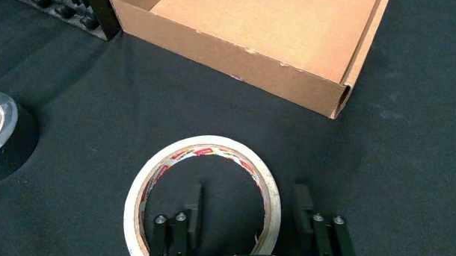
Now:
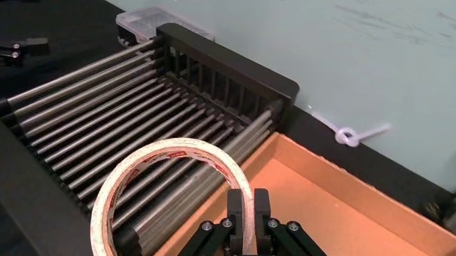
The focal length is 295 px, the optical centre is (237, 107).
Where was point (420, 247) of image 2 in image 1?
out of view
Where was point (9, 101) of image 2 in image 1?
out of view
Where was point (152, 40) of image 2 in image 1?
out of view
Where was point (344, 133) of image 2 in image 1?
out of view
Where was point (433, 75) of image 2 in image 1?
out of view
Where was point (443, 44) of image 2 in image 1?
out of view
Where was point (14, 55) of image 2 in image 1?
out of view
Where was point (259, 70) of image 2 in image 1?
out of view
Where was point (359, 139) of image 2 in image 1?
out of view
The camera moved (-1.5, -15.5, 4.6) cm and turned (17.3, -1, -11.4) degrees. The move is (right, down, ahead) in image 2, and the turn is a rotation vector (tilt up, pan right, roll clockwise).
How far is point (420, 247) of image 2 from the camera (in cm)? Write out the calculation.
Same point in image 1: out of view, so can't triangulate
Estimated depth ≈ 28.2 cm
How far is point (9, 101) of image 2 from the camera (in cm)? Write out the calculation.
Same point in image 1: out of view, so can't triangulate
Estimated depth ≈ 28.1 cm
